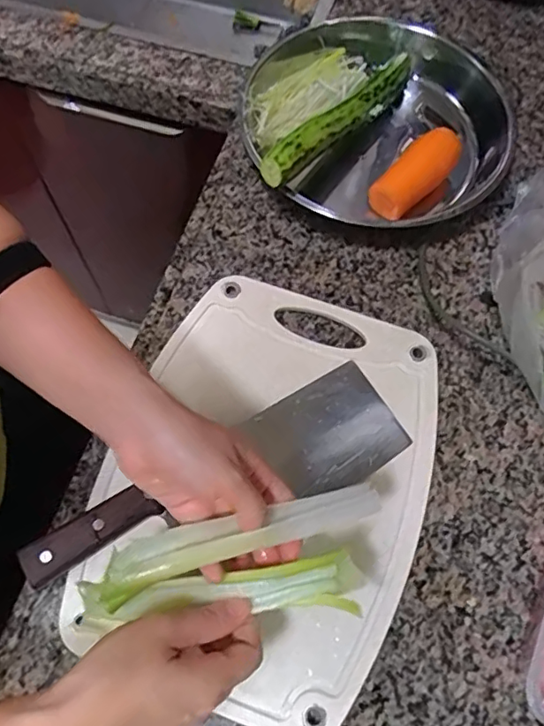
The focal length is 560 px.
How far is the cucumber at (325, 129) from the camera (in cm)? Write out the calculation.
Edge pixels: (262, 177), (409, 68)
Actual span ≈ 18.9 cm
Apparent span = √((409 − 262)² + (177 − 68)²) = 183 px
Depth = focal length × actual span ÷ apparent span = 560 × 18.9 ÷ 183 = 57.8 cm
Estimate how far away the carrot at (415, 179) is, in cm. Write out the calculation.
Edge pixels: (454, 131), (376, 214)
Actual span ≈ 11.7 cm
Apparent span = √((454 − 376)² + (214 − 131)²) = 114 px
Depth = focal length × actual span ÷ apparent span = 560 × 11.7 ÷ 114 = 57.5 cm
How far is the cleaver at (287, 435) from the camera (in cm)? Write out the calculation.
Edge pixels: (32, 589), (378, 392)
Actual span ≈ 32.1 cm
Apparent span = √((378 − 32)² + (589 − 392)²) = 398 px
Depth = focal length × actual span ÷ apparent span = 560 × 32.1 ÷ 398 = 45.2 cm
